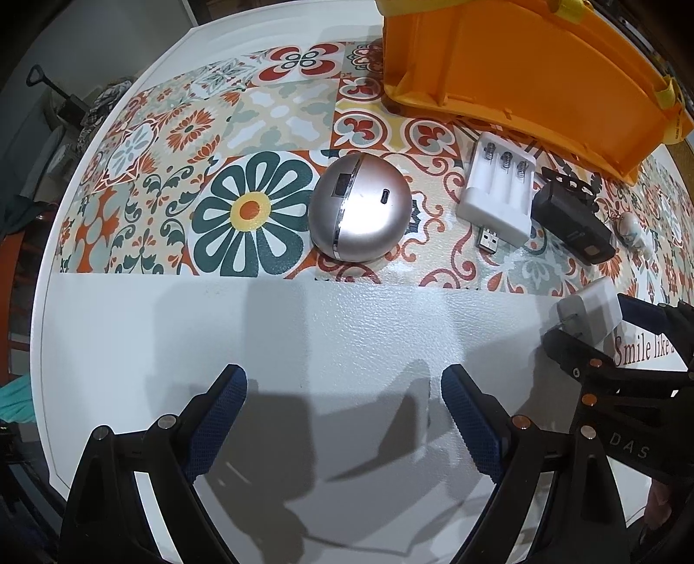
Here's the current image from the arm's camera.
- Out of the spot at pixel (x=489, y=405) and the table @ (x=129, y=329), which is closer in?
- The spot at pixel (x=489, y=405) is the nearer one.
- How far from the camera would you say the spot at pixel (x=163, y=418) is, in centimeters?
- Maybe 7 cm.
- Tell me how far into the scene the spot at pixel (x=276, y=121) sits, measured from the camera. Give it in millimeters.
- Approximately 174 mm.
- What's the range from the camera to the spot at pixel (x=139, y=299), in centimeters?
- 15 cm, roughly.
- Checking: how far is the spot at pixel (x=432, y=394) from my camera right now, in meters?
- The depth is 0.13 m.
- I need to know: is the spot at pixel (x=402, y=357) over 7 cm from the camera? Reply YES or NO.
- YES
